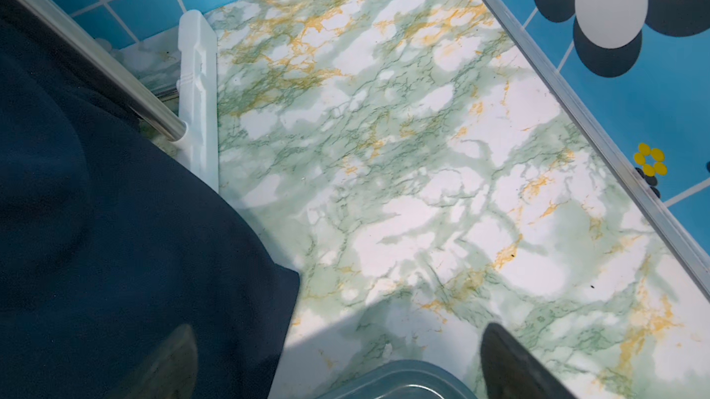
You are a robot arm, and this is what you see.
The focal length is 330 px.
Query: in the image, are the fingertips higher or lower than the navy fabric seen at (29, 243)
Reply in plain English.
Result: In the image, the fingertips appear lower than the navy fabric seen at (29, 243).
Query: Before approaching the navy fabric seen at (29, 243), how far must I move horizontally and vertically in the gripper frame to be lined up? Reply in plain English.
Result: The gripper should go 15cm to the left and 2cm down.
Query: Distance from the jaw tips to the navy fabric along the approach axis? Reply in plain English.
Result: About 6cm, forward only.
